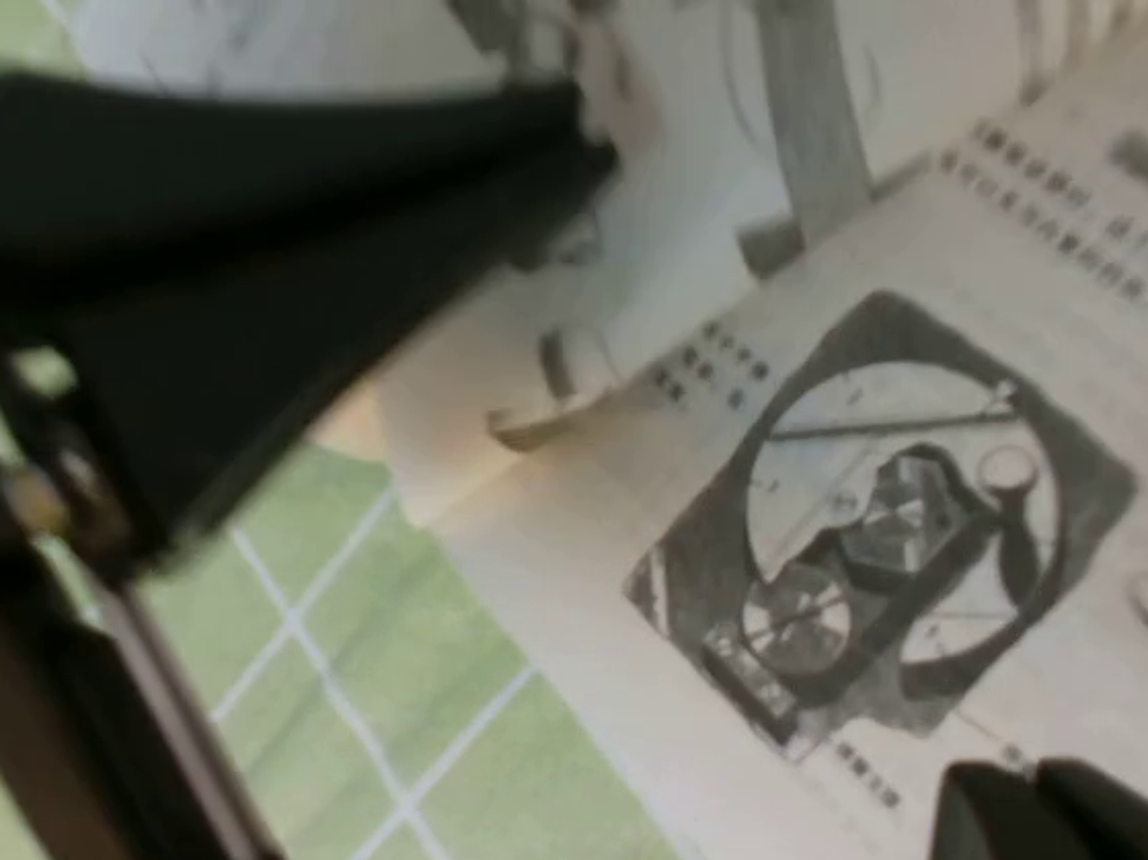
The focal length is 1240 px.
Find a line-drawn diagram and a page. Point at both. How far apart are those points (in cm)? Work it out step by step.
Line-drawn diagram: pixel (910, 503), depth ≈ 17.1 cm
Page: pixel (865, 549), depth ≈ 17.3 cm
Gap across the image ≈ 0.8 cm
Depth gap = 17.3 − 17.1 = 0.2 cm
Distance = √(gap across the image² + depth gap²) = √(0.8² + 0.2²) = 0.8 cm
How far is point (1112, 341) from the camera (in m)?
0.159
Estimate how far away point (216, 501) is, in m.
0.120
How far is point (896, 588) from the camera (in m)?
0.170
